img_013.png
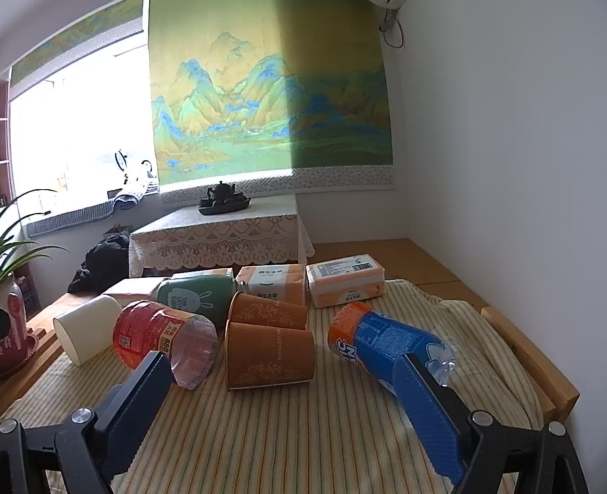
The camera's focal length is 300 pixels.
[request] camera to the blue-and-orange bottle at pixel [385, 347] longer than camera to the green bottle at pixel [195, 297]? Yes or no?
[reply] No.
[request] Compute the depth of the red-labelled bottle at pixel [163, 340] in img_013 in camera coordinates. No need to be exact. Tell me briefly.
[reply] 25 cm, roughly.
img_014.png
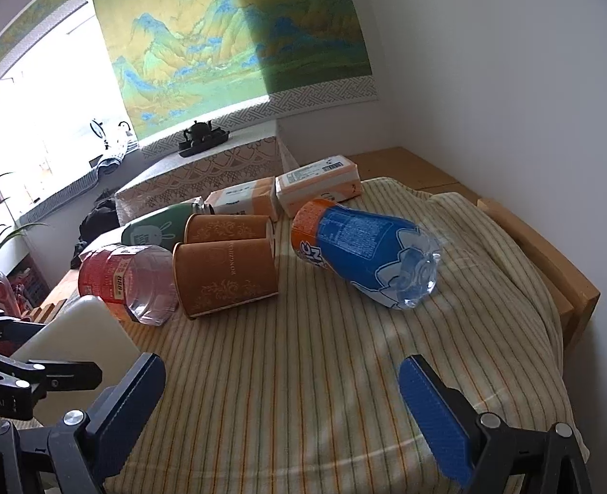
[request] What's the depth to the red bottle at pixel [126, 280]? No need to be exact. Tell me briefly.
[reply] About 23 cm from the camera.
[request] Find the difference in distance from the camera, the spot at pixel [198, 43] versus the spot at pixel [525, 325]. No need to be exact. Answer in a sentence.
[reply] It's 115 cm deeper.
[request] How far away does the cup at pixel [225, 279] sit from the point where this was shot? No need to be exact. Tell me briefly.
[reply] Around 24 cm.
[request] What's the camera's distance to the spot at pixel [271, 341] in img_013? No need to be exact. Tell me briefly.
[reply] 27 cm, roughly.
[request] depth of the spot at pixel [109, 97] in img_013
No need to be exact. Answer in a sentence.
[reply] That's 206 cm.
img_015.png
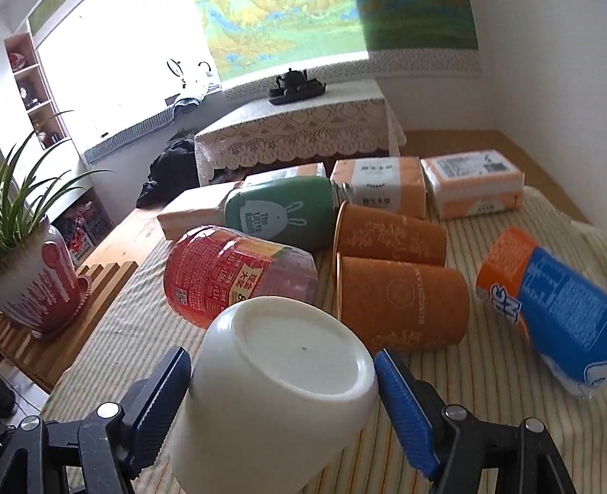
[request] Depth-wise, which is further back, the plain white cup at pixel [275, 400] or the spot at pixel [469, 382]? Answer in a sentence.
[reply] It would be the spot at pixel [469, 382].
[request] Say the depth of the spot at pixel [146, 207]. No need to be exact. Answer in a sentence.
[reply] It's 147 cm away.
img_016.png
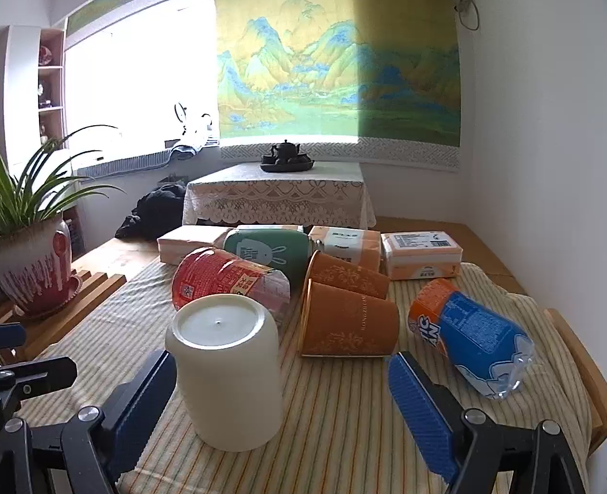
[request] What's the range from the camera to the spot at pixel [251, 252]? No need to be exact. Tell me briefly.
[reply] 35 cm or so.
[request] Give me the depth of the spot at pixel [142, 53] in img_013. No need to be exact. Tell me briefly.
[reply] Roughly 198 cm.
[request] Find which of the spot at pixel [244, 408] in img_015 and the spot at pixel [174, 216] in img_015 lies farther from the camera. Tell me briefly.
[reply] The spot at pixel [174, 216] in img_015, I'd say.
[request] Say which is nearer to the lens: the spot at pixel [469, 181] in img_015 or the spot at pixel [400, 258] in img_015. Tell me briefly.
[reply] The spot at pixel [400, 258] in img_015.
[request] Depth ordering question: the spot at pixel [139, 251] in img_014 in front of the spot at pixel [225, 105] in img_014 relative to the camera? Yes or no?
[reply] Yes.
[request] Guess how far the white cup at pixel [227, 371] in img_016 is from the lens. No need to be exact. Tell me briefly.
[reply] Somewhere near 15 cm.
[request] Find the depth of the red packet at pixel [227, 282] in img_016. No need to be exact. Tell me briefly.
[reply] Maybe 26 cm.
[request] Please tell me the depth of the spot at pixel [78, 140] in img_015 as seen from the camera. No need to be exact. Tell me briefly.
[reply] Somewhere near 192 cm.
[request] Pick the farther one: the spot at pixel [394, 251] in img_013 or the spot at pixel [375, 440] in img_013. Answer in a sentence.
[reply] It would be the spot at pixel [394, 251] in img_013.
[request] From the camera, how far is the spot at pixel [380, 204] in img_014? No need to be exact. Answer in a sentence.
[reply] The camera is 37 cm from the spot at pixel [380, 204] in img_014.
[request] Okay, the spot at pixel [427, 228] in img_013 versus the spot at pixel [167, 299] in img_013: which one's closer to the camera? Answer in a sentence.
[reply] I'd say the spot at pixel [167, 299] in img_013.
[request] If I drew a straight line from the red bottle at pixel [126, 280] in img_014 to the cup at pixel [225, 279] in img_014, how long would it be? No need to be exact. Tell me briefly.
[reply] Straight line: 9 cm.
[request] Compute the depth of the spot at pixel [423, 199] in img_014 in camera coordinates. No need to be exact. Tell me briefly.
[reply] Somewhere near 40 cm.
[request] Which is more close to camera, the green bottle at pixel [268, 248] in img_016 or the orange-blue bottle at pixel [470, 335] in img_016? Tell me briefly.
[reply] Looks like the orange-blue bottle.
